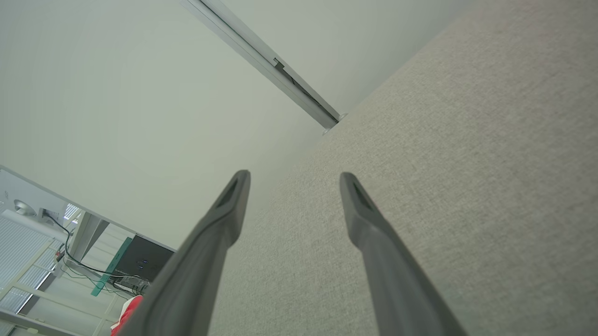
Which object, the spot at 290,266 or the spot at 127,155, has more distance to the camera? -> spot at 127,155
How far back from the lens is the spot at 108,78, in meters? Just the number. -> 0.656
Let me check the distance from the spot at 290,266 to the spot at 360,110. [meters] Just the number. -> 0.265
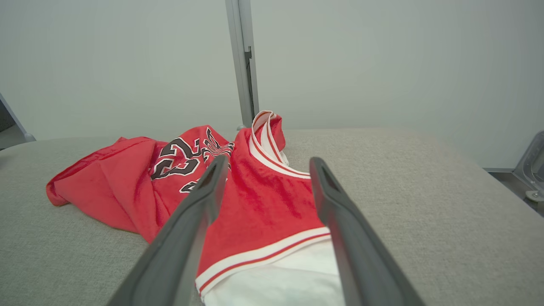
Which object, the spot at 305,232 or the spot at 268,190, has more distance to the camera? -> spot at 268,190
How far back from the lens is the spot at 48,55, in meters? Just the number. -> 0.673
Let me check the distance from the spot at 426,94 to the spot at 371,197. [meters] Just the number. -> 0.575
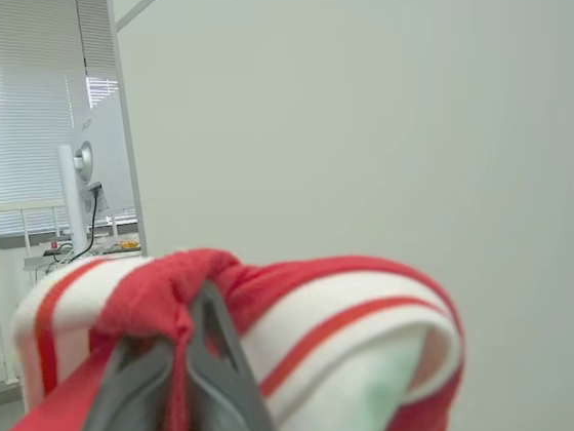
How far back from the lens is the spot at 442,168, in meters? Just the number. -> 0.461
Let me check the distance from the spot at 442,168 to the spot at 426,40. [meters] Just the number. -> 0.107
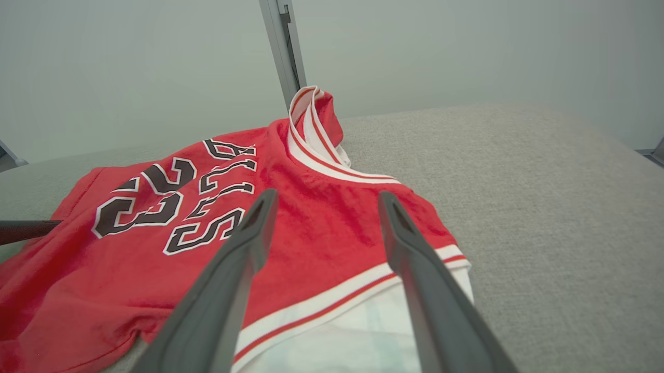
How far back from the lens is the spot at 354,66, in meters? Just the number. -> 0.596
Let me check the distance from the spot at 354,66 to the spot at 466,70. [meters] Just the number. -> 0.260
